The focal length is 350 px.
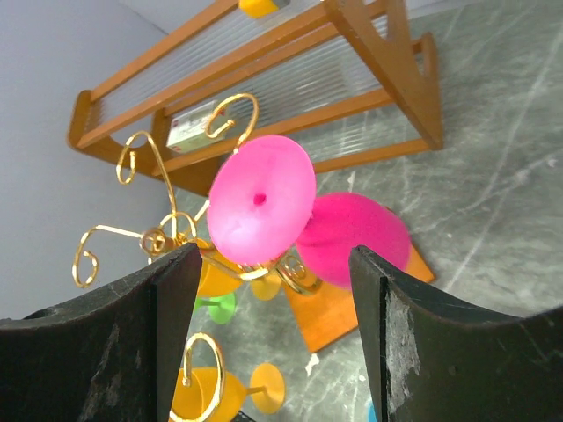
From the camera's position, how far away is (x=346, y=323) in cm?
48.4

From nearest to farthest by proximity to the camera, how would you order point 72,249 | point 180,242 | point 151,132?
1. point 180,242
2. point 151,132
3. point 72,249

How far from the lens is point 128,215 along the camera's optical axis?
2.682ft

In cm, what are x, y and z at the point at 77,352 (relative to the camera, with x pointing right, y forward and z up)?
(-3.8, 6.3, -2.6)

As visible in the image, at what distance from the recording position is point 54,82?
68.4 centimetres

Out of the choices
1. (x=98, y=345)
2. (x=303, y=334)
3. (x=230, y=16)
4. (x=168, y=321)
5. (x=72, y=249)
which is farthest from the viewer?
(x=72, y=249)

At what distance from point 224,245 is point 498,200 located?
0.376m

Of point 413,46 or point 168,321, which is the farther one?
point 413,46

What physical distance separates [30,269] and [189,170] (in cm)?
36.9

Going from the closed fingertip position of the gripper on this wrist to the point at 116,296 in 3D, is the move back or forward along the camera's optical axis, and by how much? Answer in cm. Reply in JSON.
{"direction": "back", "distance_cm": 6.3}

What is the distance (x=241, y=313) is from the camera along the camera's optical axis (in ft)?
2.075

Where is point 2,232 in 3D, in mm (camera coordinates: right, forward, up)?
(-536, 641, -45)

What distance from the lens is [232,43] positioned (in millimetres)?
354

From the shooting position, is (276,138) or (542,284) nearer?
(276,138)

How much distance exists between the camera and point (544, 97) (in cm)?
42.3

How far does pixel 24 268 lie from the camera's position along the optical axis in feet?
2.203

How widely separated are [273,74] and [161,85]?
0.172 metres

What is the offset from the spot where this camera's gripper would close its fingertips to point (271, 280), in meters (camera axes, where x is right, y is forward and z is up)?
(-0.026, 0.456, -0.108)

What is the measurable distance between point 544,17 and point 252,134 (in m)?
0.415

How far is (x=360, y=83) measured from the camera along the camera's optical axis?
442 millimetres

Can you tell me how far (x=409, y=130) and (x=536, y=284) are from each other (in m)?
0.264

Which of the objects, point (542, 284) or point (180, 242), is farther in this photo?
point (542, 284)

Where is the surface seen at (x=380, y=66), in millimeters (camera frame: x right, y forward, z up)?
(86, 321, 133)

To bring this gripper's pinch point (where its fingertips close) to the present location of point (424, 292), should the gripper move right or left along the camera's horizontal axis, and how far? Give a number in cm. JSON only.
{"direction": "right", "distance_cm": 3.9}

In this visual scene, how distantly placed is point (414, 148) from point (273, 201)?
0.365 metres

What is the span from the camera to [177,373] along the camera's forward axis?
0.386ft

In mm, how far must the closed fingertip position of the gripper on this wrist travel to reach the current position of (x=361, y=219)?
111
